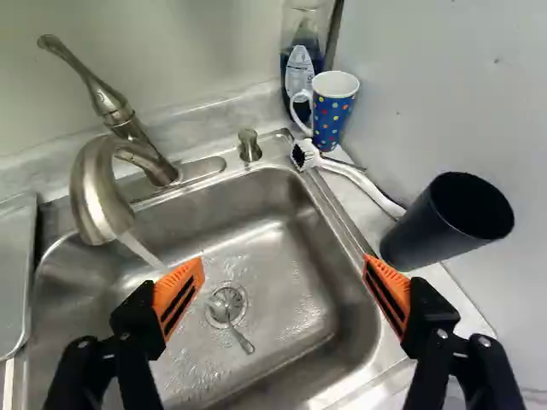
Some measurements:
Input: Tell me how far into the scene the spot at [497, 130] sits, measured from the camera.
A) 13.5 cm
B) 21.9 cm
C) 35.5 cm
D) 8.3 cm
Output: B
Input: Does the blue dotted mug at [332, 110] lie beyond 19 cm of the camera?
A) No
B) Yes
Output: B
Input: How far is the spot at [457, 149] located from the faucet at [103, 193]?
A) 19.4 cm
B) 41.9 cm
Output: B
Input: Tell me how far into the scene the spoon-like utensil at [240, 335] sits, measured from the camera.
A) 78.1 cm
B) 124.7 cm
C) 48.9 cm
D) 199.3 cm
Output: C
